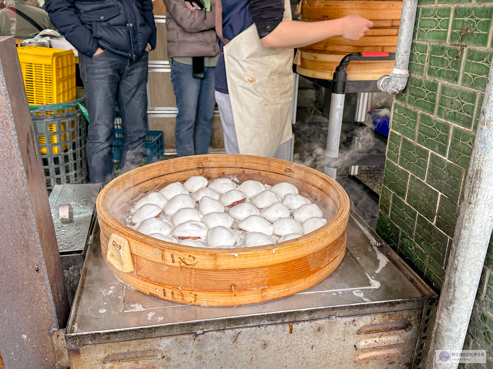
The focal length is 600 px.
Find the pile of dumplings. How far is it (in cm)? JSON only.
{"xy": [225, 213], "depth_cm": 155.5}
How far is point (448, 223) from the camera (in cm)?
138.5
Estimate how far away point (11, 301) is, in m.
1.33
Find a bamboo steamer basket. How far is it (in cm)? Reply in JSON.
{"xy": [220, 264], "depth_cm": 132.2}
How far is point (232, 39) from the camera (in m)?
1.88
